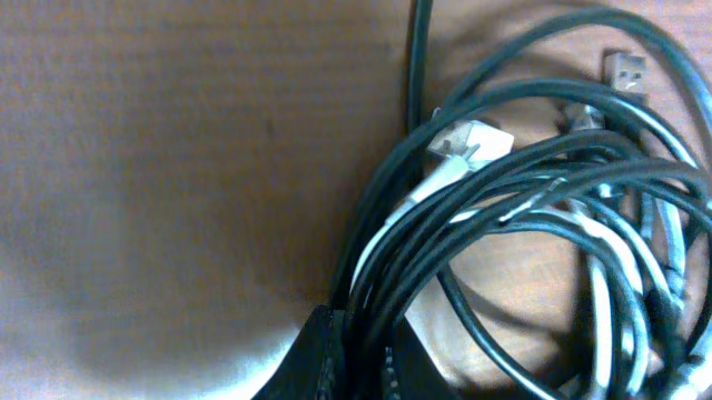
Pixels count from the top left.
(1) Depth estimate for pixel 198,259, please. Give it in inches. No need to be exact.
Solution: Around 4 inches
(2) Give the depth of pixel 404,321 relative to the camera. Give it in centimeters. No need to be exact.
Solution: Around 8 centimeters
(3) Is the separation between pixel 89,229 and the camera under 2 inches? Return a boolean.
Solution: False
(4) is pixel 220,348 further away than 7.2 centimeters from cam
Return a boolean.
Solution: True
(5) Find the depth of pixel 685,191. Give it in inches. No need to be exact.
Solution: Around 4 inches
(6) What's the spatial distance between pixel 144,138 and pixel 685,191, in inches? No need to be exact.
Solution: Around 6 inches
